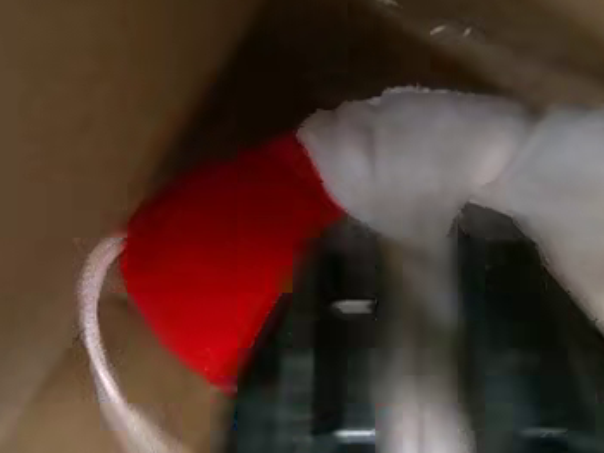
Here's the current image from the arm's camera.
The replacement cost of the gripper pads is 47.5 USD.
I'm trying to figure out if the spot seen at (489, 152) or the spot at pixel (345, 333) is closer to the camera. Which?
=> the spot at pixel (345, 333)
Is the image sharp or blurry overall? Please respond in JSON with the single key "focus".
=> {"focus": "blurry"}
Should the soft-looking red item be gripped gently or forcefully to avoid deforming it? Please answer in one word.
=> Gently
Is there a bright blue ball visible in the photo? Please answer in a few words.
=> No, there is not.
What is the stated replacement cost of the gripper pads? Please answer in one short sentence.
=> The stated replacement cost is 47.5 USD.
